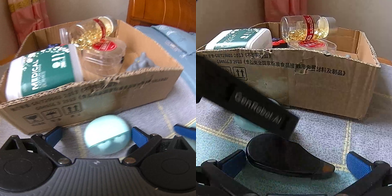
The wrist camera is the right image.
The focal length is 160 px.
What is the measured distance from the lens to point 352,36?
34.4 centimetres

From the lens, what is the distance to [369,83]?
0.150m

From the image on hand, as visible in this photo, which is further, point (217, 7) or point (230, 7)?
point (230, 7)

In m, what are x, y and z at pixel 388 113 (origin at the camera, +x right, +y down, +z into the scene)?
(0.143, 0.019, 0.204)

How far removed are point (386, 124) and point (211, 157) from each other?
0.226 m

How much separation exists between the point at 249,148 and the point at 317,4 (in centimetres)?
109.9

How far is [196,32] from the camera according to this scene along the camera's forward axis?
437 mm

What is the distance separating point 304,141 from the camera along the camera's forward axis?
166 millimetres

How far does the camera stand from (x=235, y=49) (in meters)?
0.176

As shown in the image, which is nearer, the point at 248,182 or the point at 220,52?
the point at 248,182

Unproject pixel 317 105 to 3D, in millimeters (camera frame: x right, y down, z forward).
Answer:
(29, 9, 189)

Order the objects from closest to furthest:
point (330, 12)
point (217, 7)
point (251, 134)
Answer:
point (251, 134)
point (217, 7)
point (330, 12)

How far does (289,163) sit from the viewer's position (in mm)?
123

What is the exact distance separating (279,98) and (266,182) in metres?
0.107

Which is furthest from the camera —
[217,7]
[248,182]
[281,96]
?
[217,7]

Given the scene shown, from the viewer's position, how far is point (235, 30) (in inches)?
8.41

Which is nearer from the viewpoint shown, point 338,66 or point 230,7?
point 338,66

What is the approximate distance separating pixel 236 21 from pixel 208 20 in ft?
0.593

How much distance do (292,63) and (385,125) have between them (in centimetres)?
14.6

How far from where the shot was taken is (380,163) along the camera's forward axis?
0.269ft

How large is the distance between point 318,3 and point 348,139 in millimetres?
1059

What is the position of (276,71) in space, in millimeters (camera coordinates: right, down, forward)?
(-21, -31, 177)

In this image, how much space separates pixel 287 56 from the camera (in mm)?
162
